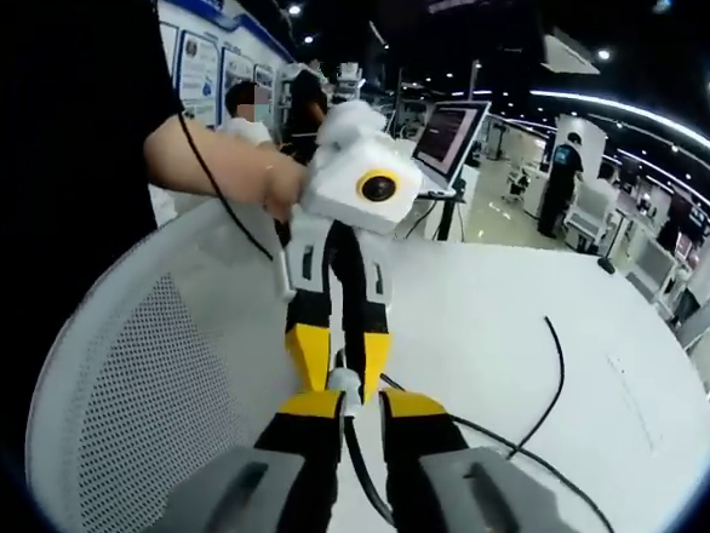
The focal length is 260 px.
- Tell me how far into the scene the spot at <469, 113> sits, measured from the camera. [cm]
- About 51.6 centimetres.
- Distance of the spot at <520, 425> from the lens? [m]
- About 0.238 metres.
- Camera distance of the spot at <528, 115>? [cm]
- About 396.6 centimetres.
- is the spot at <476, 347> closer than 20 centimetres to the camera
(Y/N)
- N.
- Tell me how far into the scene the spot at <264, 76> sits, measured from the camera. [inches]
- About 107.1 inches.
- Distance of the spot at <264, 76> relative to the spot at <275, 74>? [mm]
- About 403 millimetres.
